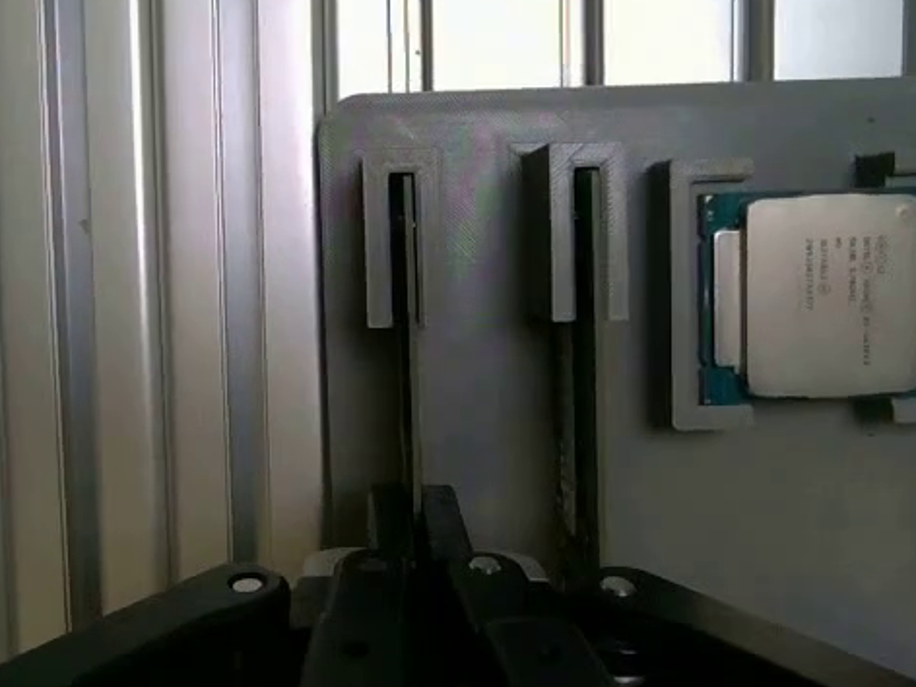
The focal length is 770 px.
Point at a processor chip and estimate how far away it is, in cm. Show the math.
Location: (831, 261)
Endpoints: (834, 195), (834, 394)
Size in pixels = 394 − 195 = 199 px
Real size ≈ 4.1 cm
Depth = focal length × real size / size in pixels = 770 × 4.1 / 199 = 15.9 cm
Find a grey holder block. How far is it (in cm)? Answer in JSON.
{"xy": [686, 175], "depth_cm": 15.9}
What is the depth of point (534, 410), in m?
0.172
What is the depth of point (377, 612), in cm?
9.6
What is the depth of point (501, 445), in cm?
17.2
